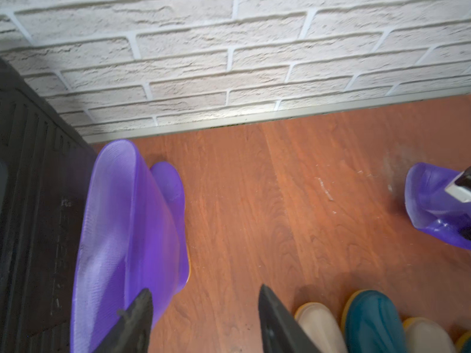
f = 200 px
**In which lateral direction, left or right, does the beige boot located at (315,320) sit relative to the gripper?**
Right

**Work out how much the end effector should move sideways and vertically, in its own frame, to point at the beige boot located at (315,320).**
182 mm right / 257 mm down

